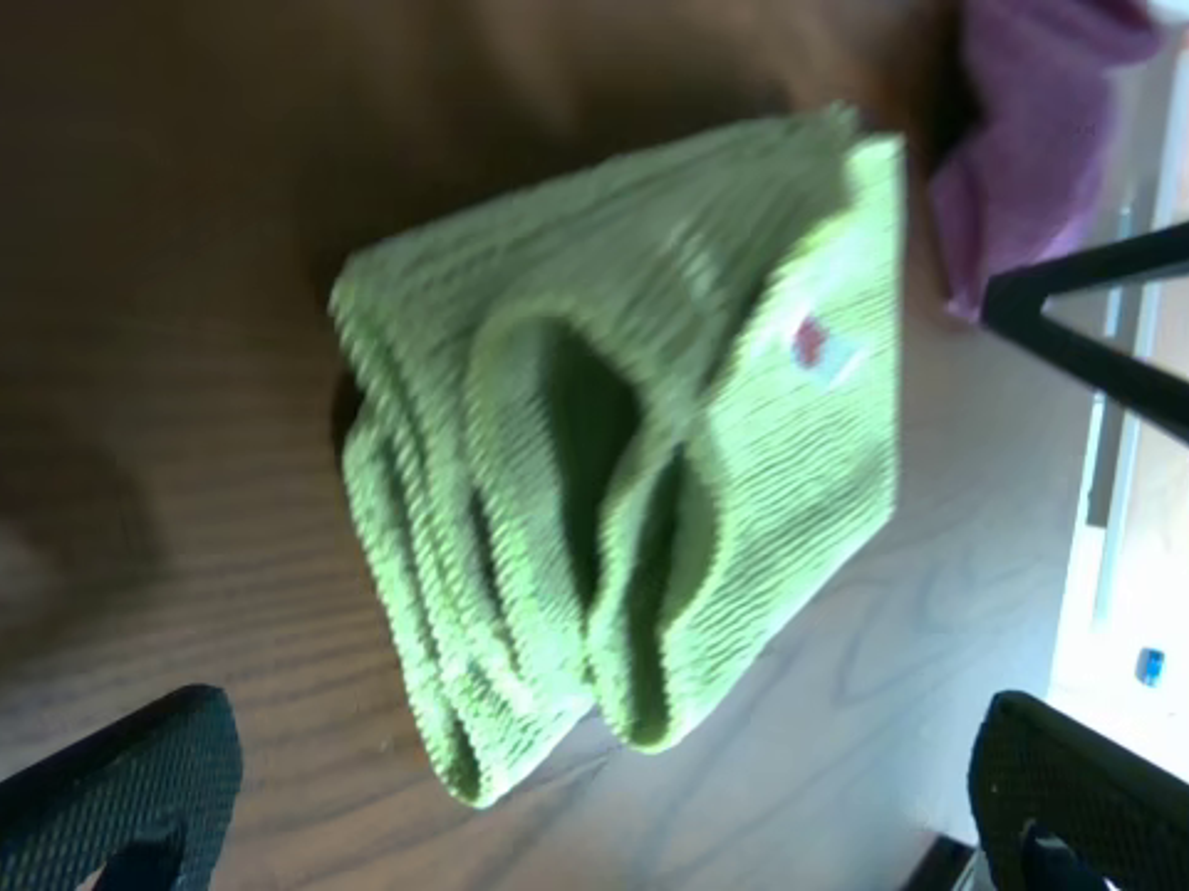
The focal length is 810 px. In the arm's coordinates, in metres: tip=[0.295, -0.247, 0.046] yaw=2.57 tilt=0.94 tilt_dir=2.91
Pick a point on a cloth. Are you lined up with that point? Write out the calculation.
Cloth: at (546, 543)
Going straight down, the gripper lands at: (304, 609)
Offset right in the picture ≈ 0.024 m
Offset up in the picture ≈ 0.013 m
Picture right, in the arm's axes = (cos(yaw), sin(yaw)) = (cos(2.57), sin(2.57)) = (-0.841, 0.541)
Picture up, in the arm's axes = (-sin(yaw), cos(yaw)) = (-0.541, -0.841)
Move = offset right × picture right + offset up × picture up = 0.024 × (-0.841, 0.541) + 0.013 × (-0.541, -0.841) = (-0.027, 0.002) m
Target = tip + move = (0.295, -0.247) + (-0.027, 0.002) = (0.268, -0.245) m
Distance to move = √((-0.027)² + 0.002²) = 0.027 m
Lined up (within 0.02 m)? 0.027 ≥ 0.02, so no
